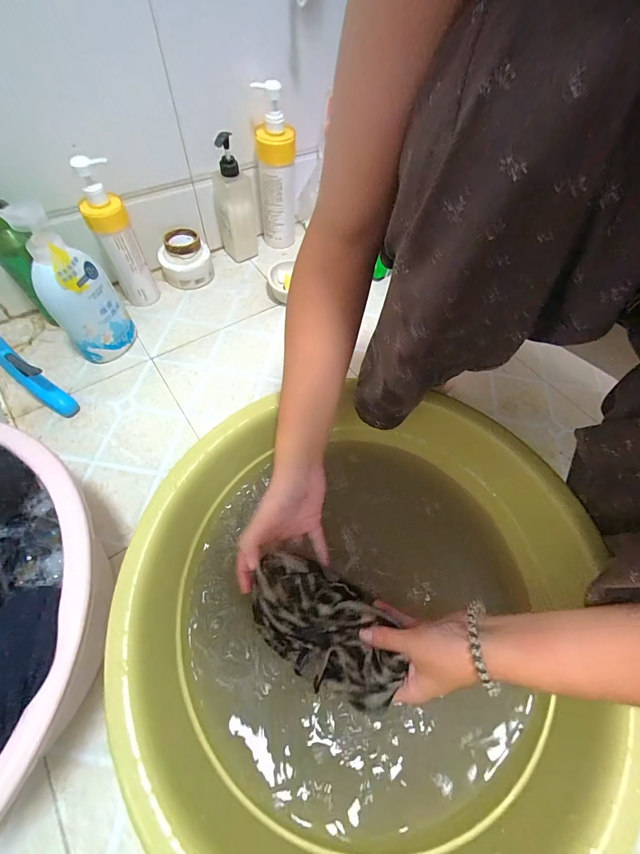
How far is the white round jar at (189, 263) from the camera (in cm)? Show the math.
Opposite edges: (184, 228), (184, 290)
Actual span ≈ 13.2 cm
Span in the image = 290 − 228 = 62 px
Focal length ≈ 340 px
Distance from the camera = focal length × actual span / span in the image = 340 × 13.2 / 62 = 72.4 cm
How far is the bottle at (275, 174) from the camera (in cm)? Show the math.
Opposite edges: (270, 79), (284, 249)
Actual span ≈ 36.5 cm
Span in the image = √((284 − 270)² + (249 − 79)²) = 171 px
Distance from the camera = focal length × actual span / span in the image = 340 × 36.5 / 171 = 72.6 cm
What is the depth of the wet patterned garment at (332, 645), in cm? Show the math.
Opposite edges: (256, 567), (396, 691)
Actual span ≈ 18.5 cm
Span in the image = √((396 − 256)² + (691 − 567)²) = 187 px
Distance from the camera = focal length × actual span / span in the image = 340 × 18.5 / 187 = 33.6 cm
